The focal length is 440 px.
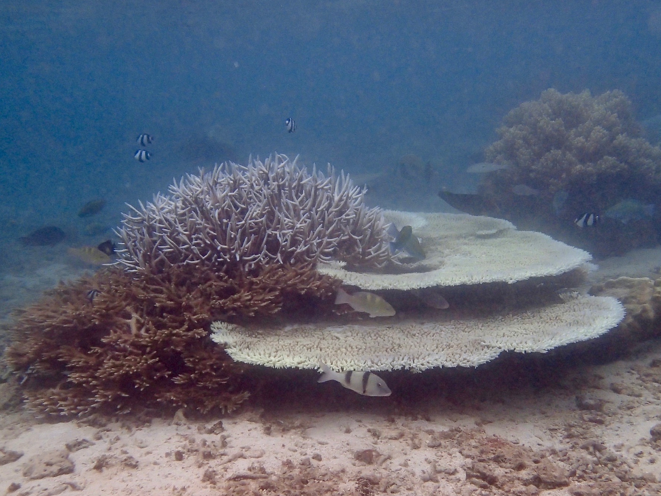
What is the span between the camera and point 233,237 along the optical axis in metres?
4.60

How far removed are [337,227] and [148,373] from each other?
261 cm

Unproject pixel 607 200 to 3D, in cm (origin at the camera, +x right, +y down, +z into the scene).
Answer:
(634, -110, 954)

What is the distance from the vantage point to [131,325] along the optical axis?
4055 millimetres

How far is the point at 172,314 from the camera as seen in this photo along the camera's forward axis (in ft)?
13.6

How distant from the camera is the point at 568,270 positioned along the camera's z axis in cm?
456

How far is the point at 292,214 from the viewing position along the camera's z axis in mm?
5109

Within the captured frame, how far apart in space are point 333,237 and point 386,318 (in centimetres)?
132

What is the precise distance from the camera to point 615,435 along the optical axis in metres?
3.23

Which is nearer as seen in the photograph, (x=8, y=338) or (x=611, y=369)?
(x=611, y=369)

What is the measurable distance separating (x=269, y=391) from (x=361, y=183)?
548 inches

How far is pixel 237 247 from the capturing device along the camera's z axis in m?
4.51

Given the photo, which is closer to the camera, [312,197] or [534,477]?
[534,477]

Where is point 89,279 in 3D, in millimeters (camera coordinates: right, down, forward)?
(-2629, 347, 5050)

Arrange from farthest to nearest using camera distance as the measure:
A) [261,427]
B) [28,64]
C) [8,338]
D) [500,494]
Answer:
[28,64]
[8,338]
[261,427]
[500,494]

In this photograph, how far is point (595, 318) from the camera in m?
4.04

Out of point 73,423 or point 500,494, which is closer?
point 500,494

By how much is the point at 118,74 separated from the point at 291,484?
9050 centimetres

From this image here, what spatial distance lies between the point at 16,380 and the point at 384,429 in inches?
145

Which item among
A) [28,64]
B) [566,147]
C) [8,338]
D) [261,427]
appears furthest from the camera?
[28,64]

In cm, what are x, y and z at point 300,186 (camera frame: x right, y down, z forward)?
(-37, -80, 570)

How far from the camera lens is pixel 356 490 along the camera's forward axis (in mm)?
2685

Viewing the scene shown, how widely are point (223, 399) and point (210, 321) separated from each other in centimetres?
73
